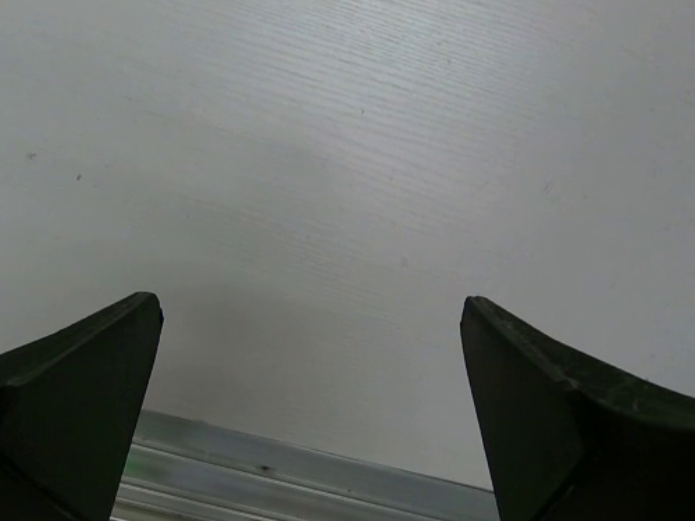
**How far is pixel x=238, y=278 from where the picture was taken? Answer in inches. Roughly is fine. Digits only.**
13

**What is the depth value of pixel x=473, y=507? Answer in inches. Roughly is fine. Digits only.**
15

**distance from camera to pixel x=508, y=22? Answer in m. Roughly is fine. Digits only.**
0.31

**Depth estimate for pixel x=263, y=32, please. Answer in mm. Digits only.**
297

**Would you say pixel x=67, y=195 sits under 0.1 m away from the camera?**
no

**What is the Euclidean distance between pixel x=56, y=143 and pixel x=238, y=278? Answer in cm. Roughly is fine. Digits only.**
13

